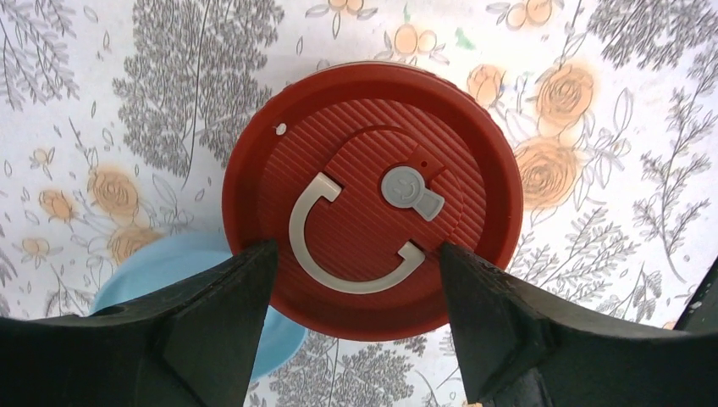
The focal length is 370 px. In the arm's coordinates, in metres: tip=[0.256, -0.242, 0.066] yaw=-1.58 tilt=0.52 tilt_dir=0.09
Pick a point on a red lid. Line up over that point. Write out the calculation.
Red lid: at (372, 175)
Spot straight below the gripper: (355, 253)
Offset right in the picture ~ 0.007 m
Offset up in the picture ~ 0.033 m
Picture right, in the arm's axes = (cos(yaw), sin(yaw)) = (cos(-1.58), sin(-1.58)) = (-0.009, -1.000)
Picture up, in the arm's axes = (-sin(yaw), cos(yaw)) = (1.000, -0.009)
Move = offset right * picture right + offset up * picture up = 0.007 * (-0.009, -1.000) + 0.033 * (1.000, -0.009) = (0.033, -0.007) m
Goal = tip + move = (0.256, -0.242) + (0.033, -0.007) = (0.289, -0.249) m
Length of the move = sqrt(0.033**2 + (-0.007)**2) = 0.034 m
Already lined up (within 0.02 m)? 0.034 >= 0.02, so no
